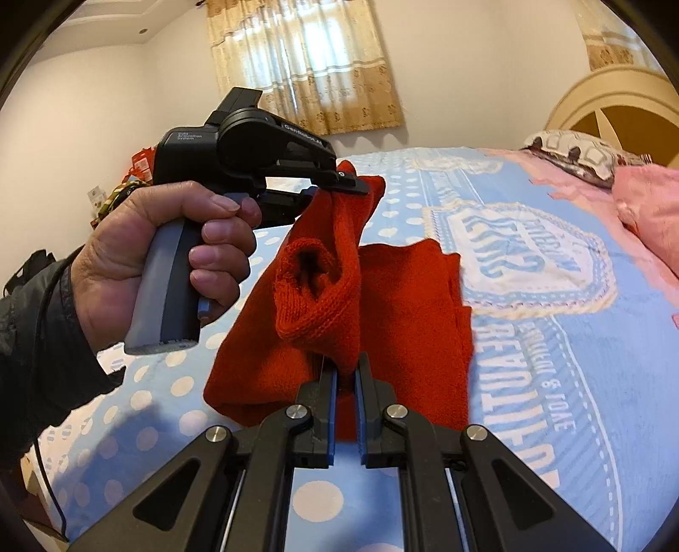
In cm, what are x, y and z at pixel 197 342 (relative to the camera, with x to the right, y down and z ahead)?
(-7.7, 2.7, 12.2)

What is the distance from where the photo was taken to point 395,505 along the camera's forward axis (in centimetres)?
11.2

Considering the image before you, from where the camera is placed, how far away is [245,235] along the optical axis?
0.486 feet

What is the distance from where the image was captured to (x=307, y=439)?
0.070 metres

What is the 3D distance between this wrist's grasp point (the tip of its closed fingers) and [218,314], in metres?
0.080

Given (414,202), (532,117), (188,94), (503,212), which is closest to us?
(503,212)

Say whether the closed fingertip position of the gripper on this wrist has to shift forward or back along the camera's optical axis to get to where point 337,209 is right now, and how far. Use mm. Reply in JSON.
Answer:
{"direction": "forward", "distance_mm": 65}

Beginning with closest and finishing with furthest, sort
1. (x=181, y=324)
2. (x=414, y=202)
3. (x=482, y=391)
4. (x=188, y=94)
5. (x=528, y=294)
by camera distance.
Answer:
(x=181, y=324)
(x=482, y=391)
(x=528, y=294)
(x=414, y=202)
(x=188, y=94)

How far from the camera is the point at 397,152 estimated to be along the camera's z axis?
108.3cm

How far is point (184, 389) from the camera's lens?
0.697 feet

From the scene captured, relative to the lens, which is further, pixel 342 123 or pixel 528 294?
pixel 342 123

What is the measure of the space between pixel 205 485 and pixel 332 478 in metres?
0.118

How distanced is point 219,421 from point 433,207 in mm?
474

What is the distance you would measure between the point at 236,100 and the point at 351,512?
31.0 cm

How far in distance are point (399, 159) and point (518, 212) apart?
644 millimetres

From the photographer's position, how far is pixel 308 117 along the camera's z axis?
5.672 ft

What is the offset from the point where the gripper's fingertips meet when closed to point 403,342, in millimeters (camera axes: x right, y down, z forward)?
(45, 1, 61)

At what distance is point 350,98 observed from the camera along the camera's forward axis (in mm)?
1602

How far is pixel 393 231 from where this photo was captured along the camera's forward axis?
1.318 ft

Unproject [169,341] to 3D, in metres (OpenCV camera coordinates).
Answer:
(-0.086, 0.024, 0.108)

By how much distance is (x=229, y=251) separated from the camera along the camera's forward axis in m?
0.139

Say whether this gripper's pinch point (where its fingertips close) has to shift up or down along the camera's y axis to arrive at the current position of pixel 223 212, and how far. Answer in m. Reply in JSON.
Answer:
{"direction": "up", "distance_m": 0.083}

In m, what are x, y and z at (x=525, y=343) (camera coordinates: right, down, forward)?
(0.164, 0.046, 0.188)

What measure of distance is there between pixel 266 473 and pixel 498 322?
0.241 m

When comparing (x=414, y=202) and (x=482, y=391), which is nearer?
(x=482, y=391)

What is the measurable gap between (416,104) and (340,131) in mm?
655

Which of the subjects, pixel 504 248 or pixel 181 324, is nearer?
pixel 181 324
